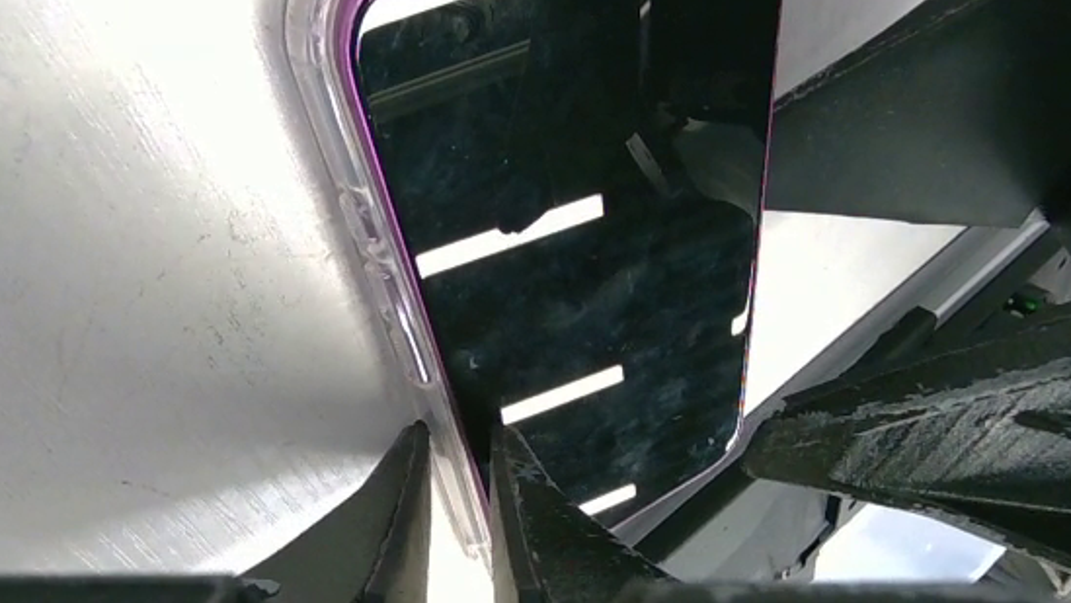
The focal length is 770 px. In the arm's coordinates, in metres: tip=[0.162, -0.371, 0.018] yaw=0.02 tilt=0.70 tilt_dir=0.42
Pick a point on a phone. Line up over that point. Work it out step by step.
Phone: pixel (601, 205)
Spot straight below the gripper: (460, 441)
Gap right in the picture ≈ 0.025 m
Gap up in the picture ≈ 0.045 m
Picture right, in the arm's axes = (cos(yaw), sin(yaw)) = (cos(0.02), sin(0.02)) = (1.000, 0.020)
Picture up, in the arm's axes = (-sin(yaw), cos(yaw)) = (-0.020, 1.000)
Move = gap right · picture right + gap up · picture up = 0.025 · (1.000, 0.020) + 0.045 · (-0.020, 1.000) = (0.024, 0.045) m
New position = tip + move = (0.162, -0.371) + (0.024, 0.045) = (0.186, -0.326) m
Length of the move = √(0.024² + 0.045²) = 0.051 m
Lined up already (within 0.02 m)? 0.051 ≥ 0.02, so no
